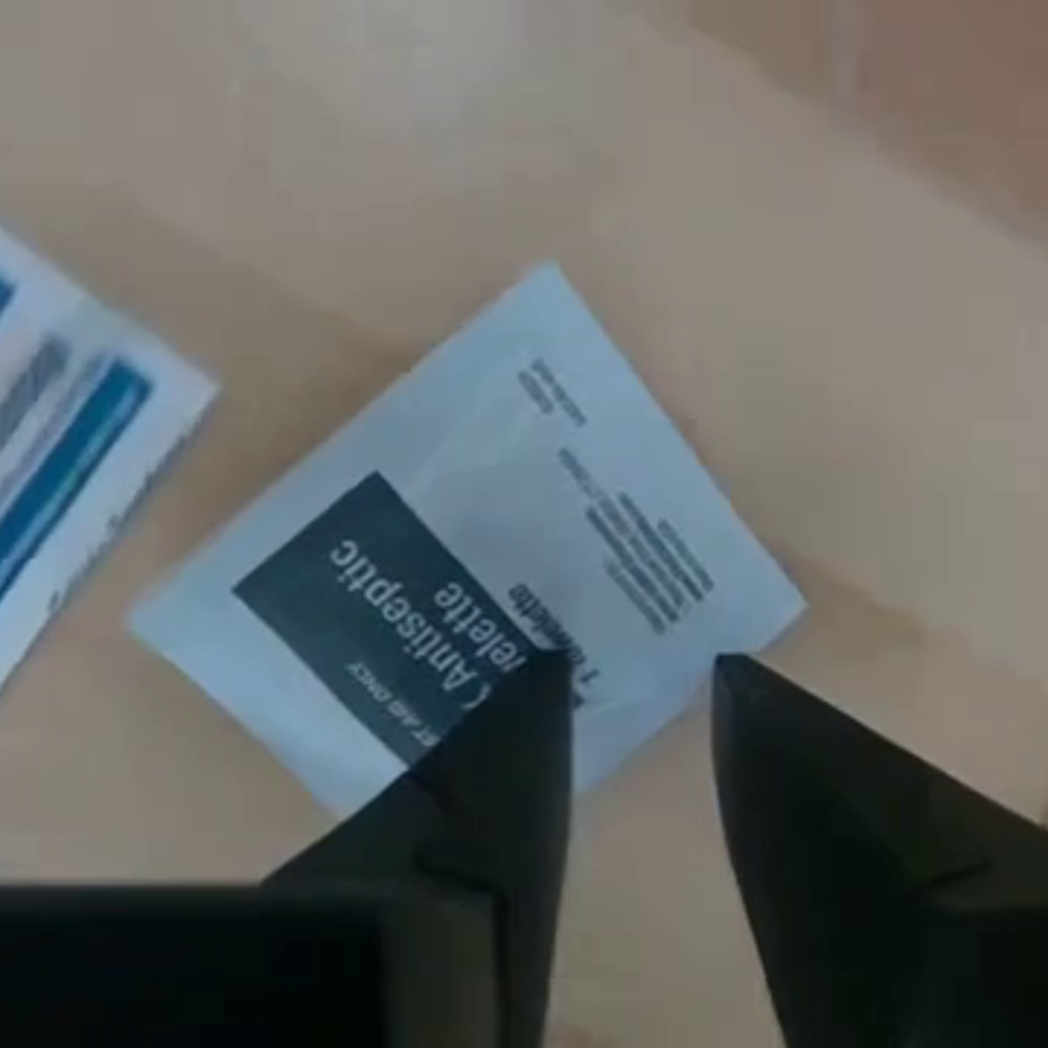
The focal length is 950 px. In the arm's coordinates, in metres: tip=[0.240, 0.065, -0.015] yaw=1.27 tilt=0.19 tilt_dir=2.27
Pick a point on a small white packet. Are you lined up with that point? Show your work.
Small white packet: at (502, 522)
Spot straight below the gripper: (644, 690)
Error right in the picture: about -0.016 m
Error up in the picture: about 0.022 m
Picture right, in the arm's axes = (cos(yaw), sin(yaw)) = (cos(1.27), sin(1.27)) = (0.296, 0.955)
Picture up, in the arm's axes = (-sin(yaw), cos(yaw)) = (-0.955, 0.296)
Move = error right * picture right + error up * picture up = -0.016 * (0.296, 0.955) + 0.022 * (-0.955, 0.296) = (-0.026, -0.009) m
Target = tip + move = (0.240, 0.065) + (-0.026, -0.009) = (0.214, 0.056) m
Distance to move = sqrt((-0.026)^2 + (-0.009)^2) = 0.028 m
Lined up (within 0.02 m)? 0.028 >= 0.02, so no
